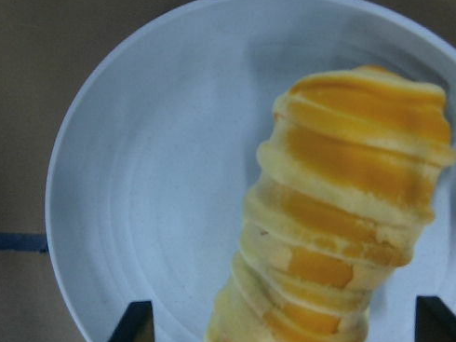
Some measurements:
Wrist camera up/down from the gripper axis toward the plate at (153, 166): Up.
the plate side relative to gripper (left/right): Left.
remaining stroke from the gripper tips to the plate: 47 millimeters.
